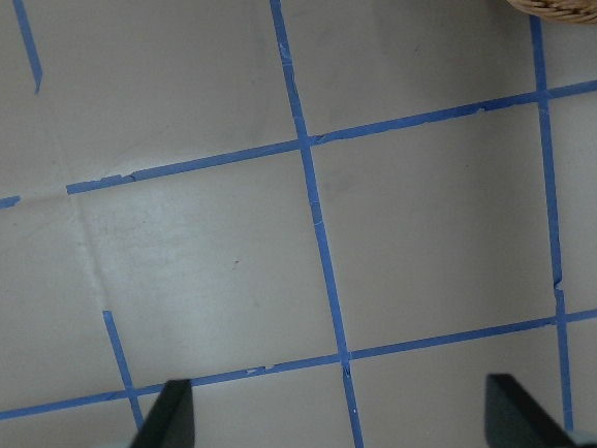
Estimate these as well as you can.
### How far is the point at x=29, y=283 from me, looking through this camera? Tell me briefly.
Roughly 0.522 m.

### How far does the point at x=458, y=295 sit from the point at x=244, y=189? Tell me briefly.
0.253 m or so.

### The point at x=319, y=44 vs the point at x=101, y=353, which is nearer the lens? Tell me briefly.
Should be the point at x=319, y=44.

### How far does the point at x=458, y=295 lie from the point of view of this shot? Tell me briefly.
About 0.513 m from the camera.

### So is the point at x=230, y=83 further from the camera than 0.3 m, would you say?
Yep.

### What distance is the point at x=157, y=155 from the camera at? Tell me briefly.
That's 0.486 m.

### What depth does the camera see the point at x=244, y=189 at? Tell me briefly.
Estimated at 0.492 m.

